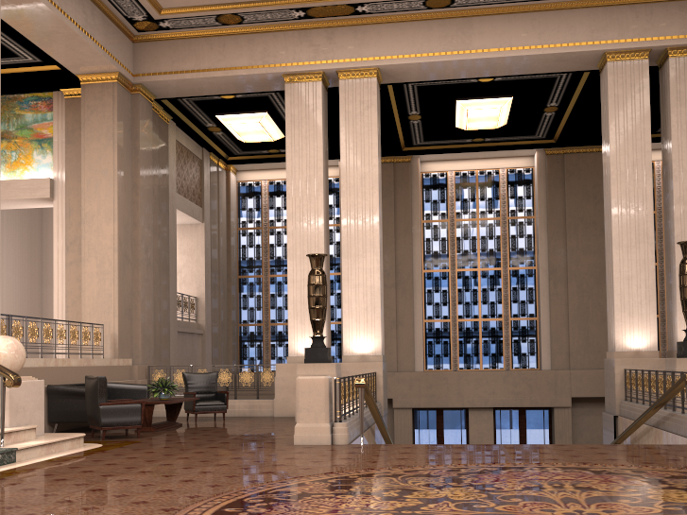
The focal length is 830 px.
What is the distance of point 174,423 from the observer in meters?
12.8

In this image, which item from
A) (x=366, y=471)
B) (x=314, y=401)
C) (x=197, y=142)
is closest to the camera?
(x=366, y=471)

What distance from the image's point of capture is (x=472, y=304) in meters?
22.2

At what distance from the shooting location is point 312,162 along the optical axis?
15.6m

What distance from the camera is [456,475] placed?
23.0 ft

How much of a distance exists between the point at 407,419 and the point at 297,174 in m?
8.29

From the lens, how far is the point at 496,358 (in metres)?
21.9

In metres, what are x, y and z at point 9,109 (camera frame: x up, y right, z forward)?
(2.92, -6.60, 16.58)

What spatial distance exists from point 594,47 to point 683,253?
4.09 metres

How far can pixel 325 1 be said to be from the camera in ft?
48.8

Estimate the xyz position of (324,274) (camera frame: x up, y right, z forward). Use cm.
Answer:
(-29, -32, 1398)

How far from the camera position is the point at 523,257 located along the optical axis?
2217cm

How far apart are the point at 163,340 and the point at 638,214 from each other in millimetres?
9585

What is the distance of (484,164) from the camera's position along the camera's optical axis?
22.6 meters

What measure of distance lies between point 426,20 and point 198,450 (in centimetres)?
948

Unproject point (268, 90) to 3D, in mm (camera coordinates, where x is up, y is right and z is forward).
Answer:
(3278, -1478, 16712)

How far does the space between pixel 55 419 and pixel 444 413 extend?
11947mm

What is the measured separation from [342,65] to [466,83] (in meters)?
2.90

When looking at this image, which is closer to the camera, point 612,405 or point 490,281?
point 612,405

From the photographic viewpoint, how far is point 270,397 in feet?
71.0

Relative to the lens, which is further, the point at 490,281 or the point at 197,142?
the point at 490,281

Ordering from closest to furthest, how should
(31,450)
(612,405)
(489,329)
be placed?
(31,450) → (612,405) → (489,329)

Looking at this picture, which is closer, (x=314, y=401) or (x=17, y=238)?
(x=314, y=401)
